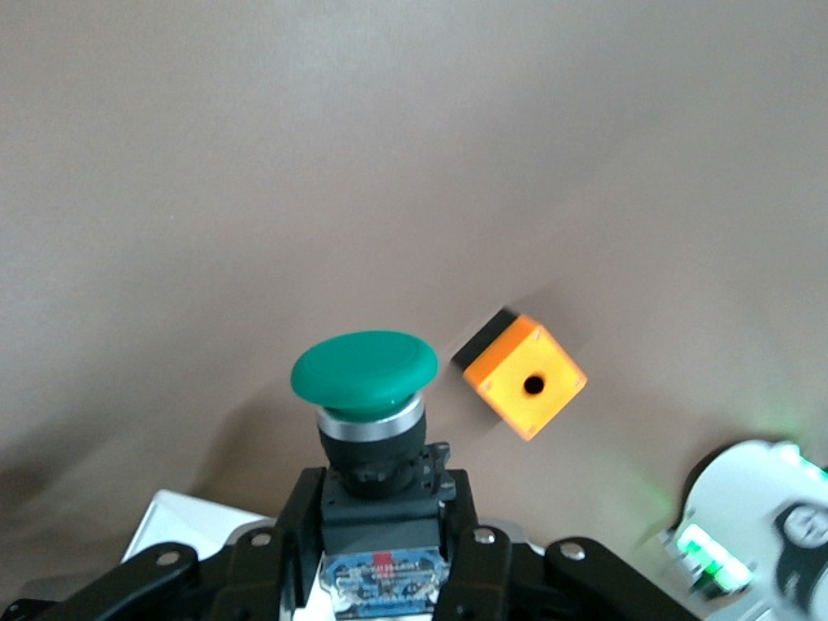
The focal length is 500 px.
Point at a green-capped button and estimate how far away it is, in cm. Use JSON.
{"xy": [360, 375], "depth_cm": 12.6}
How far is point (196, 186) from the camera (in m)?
0.36
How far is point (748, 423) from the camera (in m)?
0.60
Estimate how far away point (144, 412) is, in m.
0.40
